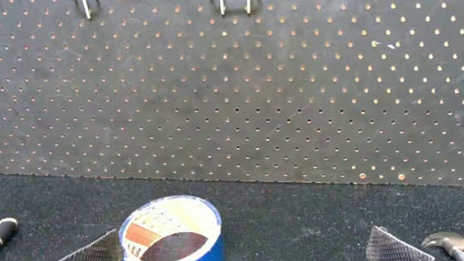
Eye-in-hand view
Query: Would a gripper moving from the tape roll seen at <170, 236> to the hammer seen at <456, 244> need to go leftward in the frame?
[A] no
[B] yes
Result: [A]
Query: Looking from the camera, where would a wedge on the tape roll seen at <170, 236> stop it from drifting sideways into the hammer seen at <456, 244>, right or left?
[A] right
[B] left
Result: [A]
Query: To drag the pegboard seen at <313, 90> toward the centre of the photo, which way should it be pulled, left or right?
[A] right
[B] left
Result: [B]
